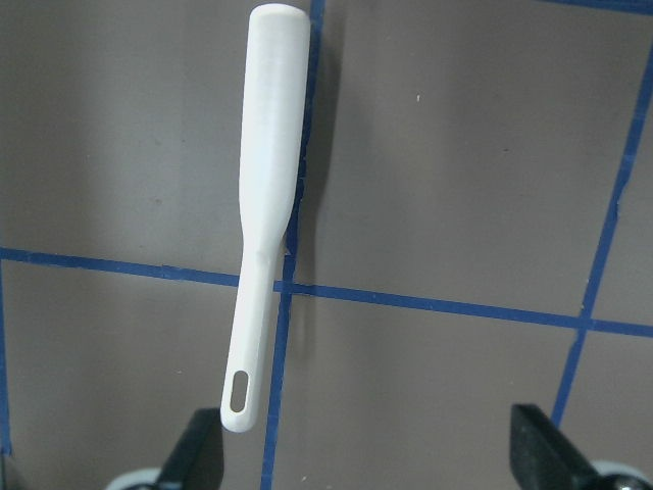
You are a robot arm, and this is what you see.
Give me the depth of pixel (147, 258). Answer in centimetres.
38.4 cm
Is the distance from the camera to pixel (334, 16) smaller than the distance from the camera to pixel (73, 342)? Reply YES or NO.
YES
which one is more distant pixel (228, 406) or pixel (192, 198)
pixel (192, 198)
